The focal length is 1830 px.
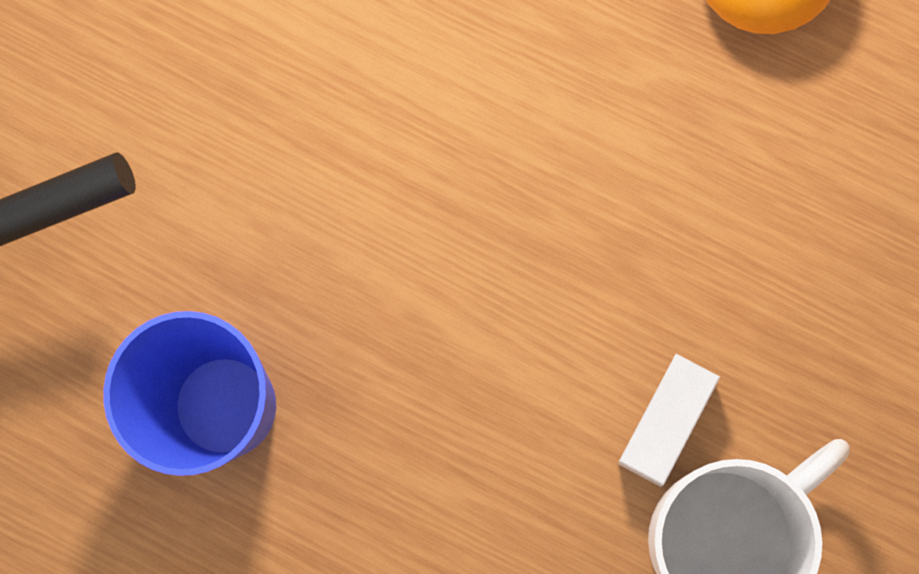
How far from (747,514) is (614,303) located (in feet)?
0.431

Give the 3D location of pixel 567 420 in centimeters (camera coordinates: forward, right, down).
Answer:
(97.4, 5.8, 7.1)

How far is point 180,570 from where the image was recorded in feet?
3.212

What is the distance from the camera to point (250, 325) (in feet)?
3.260

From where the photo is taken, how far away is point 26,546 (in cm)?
98.7

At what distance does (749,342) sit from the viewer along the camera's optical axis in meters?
0.973

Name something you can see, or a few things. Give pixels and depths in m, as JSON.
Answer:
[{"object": "cup", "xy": [187, 394], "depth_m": 0.987}]

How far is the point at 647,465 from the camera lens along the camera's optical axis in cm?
93.0

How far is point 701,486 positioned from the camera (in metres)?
0.961

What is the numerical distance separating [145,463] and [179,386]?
0.101 m

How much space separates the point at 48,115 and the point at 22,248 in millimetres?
76

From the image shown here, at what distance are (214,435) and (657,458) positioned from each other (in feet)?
0.782

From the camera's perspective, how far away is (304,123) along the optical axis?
3.301 feet

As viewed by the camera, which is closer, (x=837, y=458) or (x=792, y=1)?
(x=837, y=458)

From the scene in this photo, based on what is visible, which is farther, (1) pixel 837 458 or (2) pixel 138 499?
(2) pixel 138 499

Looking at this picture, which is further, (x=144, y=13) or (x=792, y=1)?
(x=144, y=13)

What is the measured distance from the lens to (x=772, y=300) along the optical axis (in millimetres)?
975

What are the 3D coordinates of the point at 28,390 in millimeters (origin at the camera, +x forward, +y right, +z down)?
(998, -235, 57)
